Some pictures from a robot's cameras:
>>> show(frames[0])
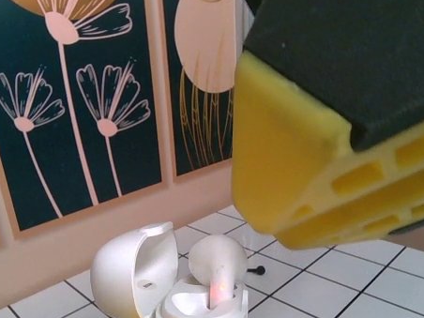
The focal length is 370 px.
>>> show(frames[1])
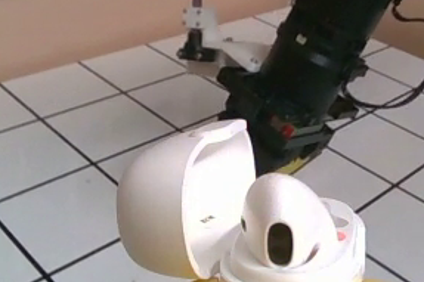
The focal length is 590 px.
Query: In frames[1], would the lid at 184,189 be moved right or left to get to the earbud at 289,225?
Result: right
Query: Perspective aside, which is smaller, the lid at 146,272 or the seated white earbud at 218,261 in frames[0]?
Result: the seated white earbud
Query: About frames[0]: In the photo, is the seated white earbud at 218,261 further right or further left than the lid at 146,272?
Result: right
